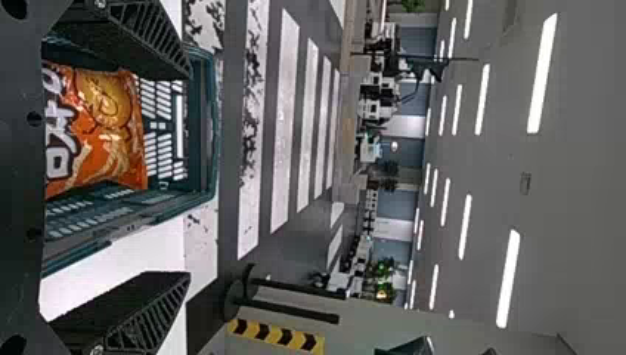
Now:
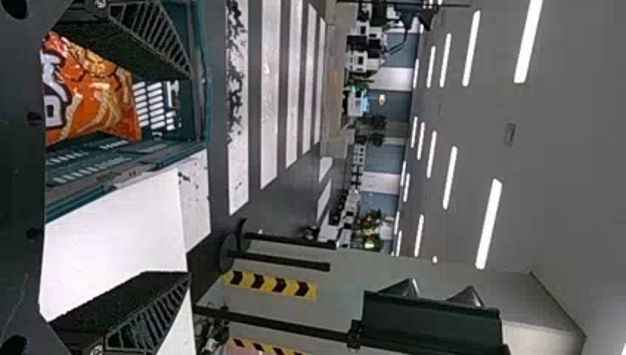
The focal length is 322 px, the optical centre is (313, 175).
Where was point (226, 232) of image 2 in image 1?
[233, 278]
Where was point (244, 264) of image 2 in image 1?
[249, 312]
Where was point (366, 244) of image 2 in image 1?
[378, 294]
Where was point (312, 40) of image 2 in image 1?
[326, 89]
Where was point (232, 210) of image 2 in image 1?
[240, 254]
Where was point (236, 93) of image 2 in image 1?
[251, 138]
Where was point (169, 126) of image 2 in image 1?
[175, 176]
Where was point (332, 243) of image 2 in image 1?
[342, 292]
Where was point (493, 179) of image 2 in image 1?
[511, 230]
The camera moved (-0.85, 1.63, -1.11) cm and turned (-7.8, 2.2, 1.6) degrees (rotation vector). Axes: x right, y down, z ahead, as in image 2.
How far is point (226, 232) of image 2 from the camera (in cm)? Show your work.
Same point in image 1: (233, 278)
Lens distortion: small
Without the rotation = (233, 278) rotated by (7.8, -2.2, -1.6) degrees = (225, 234)
Shift in y = 234 - 232 = 2 px, too small to triangulate
Estimated depth ≈ 270.4 cm
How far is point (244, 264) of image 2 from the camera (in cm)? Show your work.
Same point in image 1: (249, 312)
Lens distortion: small
Without the rotation = (249, 312) rotated by (7.8, -2.2, -1.6) degrees = (242, 265)
Shift in x = 242 - 244 = -2 px, too small to triangulate
Estimated depth ≈ 289.4 cm
